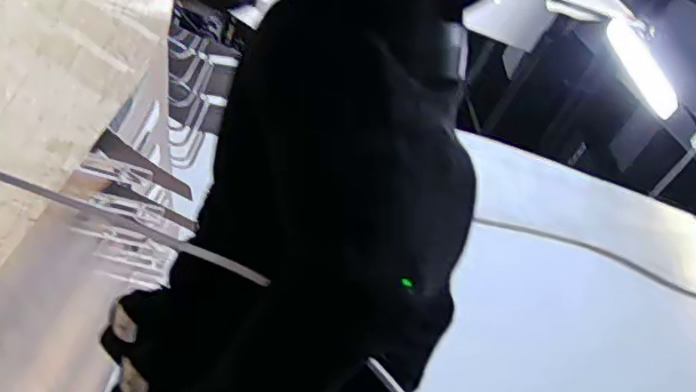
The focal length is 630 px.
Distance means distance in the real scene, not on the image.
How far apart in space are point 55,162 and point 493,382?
0.615 metres

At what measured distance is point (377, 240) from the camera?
0.132 m

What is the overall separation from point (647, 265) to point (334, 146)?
1243mm

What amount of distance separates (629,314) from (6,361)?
95.5 centimetres

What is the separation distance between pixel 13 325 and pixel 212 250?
53.0 cm

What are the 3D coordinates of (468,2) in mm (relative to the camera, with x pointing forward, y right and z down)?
(148, 26, -43)

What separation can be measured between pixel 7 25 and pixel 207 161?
615 millimetres

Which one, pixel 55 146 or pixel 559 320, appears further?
pixel 559 320

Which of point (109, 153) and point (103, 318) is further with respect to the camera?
point (109, 153)

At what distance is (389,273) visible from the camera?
130mm

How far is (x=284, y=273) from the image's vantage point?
0.137 meters

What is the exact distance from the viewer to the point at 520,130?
494.4 centimetres

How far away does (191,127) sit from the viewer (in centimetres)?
108.9

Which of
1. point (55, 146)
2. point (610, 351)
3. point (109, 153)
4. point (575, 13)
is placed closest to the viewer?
point (55, 146)

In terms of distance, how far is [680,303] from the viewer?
118.6 cm

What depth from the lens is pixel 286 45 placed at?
0.150 m

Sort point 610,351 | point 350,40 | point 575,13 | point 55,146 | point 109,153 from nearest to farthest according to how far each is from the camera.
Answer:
point 350,40, point 55,146, point 109,153, point 610,351, point 575,13

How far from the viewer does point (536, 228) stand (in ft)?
3.950

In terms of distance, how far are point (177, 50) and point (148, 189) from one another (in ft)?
1.111

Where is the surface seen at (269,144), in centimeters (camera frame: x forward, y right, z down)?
(15.2, -2.0, -1.2)

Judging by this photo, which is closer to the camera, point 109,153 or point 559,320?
point 109,153

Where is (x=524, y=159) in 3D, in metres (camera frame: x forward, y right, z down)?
(1.413, 0.369, -0.073)

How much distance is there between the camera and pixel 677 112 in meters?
3.582
